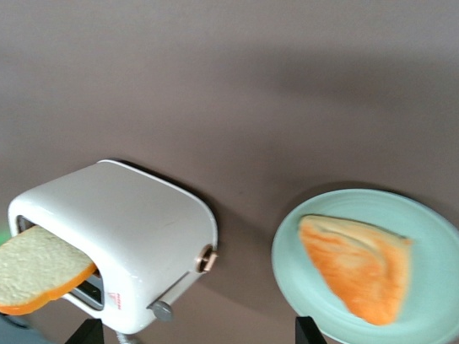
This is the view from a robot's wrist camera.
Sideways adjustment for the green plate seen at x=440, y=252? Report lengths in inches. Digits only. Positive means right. 8
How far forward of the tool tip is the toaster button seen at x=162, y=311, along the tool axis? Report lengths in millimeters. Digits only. 172
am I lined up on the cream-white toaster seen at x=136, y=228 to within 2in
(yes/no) No
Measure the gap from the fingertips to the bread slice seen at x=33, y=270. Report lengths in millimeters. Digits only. 265
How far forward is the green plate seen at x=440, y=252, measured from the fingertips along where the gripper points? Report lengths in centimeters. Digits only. 15
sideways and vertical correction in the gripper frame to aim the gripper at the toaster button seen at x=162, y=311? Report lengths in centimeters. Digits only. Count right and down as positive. [-5, 8]
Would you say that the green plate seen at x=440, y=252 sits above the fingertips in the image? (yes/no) Yes
